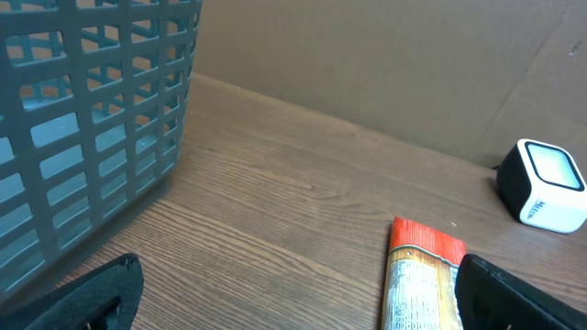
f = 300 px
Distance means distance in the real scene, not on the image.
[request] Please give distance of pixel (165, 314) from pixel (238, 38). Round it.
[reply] 54 centimeters
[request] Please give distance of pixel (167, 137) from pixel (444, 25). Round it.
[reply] 47 centimeters
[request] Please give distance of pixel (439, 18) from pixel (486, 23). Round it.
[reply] 7 centimeters
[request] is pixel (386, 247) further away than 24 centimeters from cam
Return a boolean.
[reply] True
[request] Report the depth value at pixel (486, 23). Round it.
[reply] 47 centimeters
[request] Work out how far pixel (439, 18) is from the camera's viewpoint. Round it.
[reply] 49 centimeters
